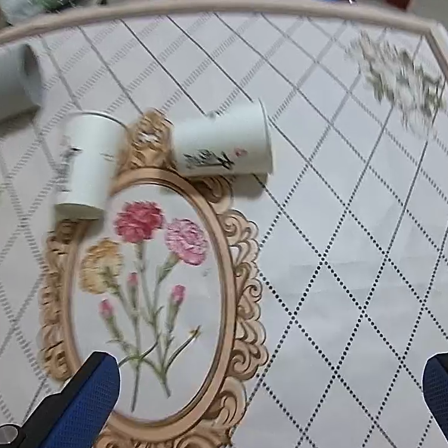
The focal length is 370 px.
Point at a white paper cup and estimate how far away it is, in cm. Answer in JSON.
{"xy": [228, 142], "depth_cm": 31.9}
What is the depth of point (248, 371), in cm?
31.3
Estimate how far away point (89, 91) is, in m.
0.387
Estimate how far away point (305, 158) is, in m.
0.390
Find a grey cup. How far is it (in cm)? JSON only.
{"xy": [3, 89], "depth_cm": 30.7}
